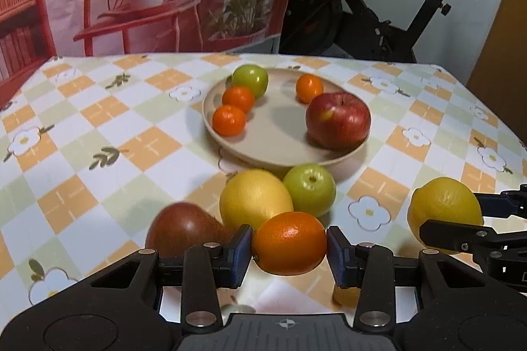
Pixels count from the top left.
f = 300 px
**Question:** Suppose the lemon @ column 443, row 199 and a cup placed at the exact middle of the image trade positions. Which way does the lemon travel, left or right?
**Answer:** left

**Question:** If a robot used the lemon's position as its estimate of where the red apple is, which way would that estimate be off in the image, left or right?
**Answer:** right

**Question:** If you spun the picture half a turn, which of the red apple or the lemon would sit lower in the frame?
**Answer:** the red apple

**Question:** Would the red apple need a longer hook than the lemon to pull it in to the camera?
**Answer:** yes

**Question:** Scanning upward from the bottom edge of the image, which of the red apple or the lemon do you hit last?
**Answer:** the red apple

